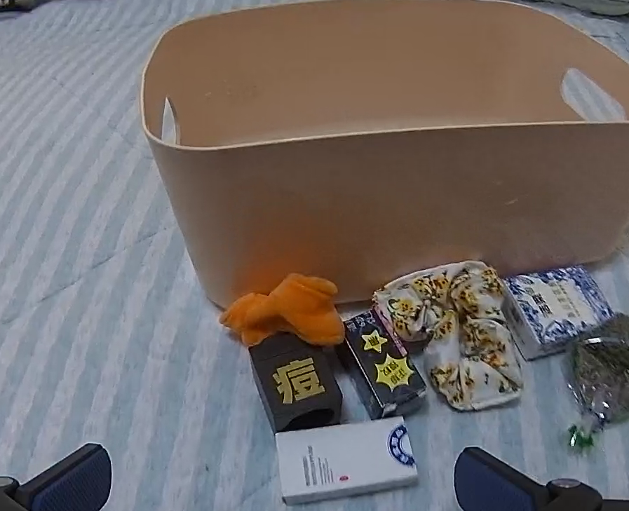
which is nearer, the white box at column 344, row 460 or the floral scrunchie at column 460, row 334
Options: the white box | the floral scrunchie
the white box

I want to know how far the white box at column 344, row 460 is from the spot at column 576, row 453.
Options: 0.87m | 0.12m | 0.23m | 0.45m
0.12m

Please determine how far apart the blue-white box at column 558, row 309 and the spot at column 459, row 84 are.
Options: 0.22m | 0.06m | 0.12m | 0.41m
0.22m

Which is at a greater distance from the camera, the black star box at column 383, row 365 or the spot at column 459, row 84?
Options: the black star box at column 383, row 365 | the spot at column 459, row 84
the spot at column 459, row 84

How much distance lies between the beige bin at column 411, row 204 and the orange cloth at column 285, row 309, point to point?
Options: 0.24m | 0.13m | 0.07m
0.07m

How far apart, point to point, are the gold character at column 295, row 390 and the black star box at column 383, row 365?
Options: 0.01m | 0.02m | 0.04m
0.04m

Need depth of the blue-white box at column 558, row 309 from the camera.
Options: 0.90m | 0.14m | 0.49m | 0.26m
0.26m

